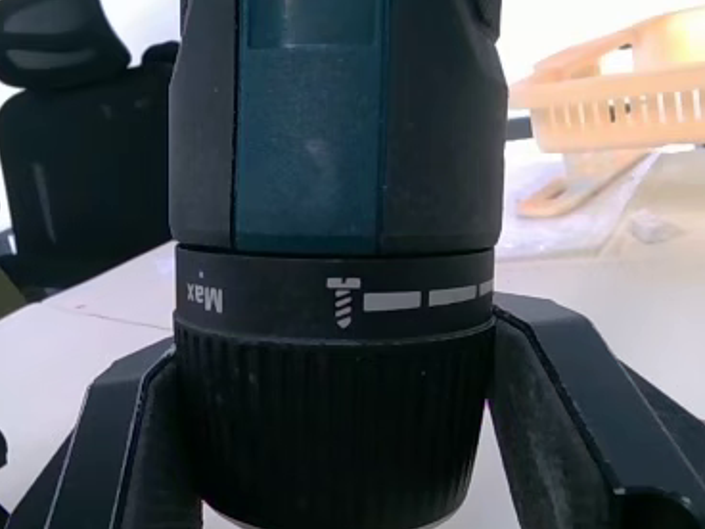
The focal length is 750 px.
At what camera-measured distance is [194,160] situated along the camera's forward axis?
7.8 centimetres

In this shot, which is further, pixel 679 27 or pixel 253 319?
pixel 679 27

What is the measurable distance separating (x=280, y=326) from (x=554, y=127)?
16.59 inches

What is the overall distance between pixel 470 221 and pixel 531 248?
0.41 metres

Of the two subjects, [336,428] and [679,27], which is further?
[679,27]

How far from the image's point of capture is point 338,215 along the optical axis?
73 millimetres

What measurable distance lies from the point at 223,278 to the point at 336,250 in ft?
0.04

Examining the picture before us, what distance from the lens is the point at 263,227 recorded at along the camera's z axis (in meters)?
0.07

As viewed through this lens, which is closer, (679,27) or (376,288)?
(376,288)

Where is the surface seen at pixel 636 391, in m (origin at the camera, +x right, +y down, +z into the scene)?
(0.026, 0.012, 0.073)

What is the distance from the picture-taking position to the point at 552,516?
7.5 cm

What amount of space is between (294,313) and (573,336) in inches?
1.18

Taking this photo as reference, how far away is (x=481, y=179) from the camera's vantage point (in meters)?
0.08

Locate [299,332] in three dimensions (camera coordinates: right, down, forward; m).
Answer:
(-0.005, 0.007, 0.075)

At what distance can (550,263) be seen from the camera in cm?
45.5

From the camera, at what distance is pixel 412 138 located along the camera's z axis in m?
0.07

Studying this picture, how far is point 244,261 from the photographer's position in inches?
2.97

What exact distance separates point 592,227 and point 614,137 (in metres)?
0.06

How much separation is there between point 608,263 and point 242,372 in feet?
1.30

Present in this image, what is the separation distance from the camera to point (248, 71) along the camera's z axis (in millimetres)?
74

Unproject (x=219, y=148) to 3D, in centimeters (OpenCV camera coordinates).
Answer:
(-1.4, -1.2, 7.6)
